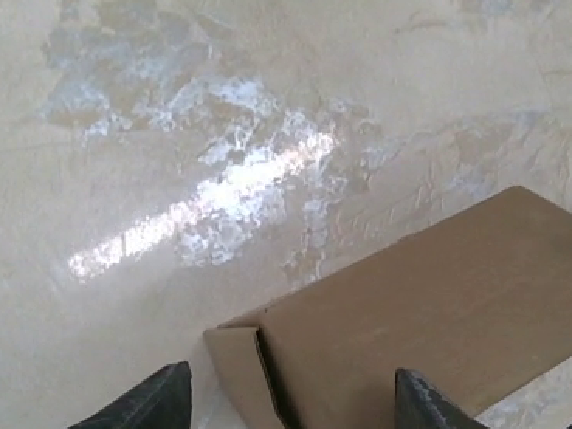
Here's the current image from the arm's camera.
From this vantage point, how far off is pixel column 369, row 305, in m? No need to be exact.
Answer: 0.18
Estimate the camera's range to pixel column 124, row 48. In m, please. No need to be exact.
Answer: 0.29
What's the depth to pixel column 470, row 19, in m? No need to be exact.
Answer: 0.35
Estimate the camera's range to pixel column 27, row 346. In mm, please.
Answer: 254
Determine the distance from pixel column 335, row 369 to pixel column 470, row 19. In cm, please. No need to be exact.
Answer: 26
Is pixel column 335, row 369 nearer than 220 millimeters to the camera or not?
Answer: Yes.
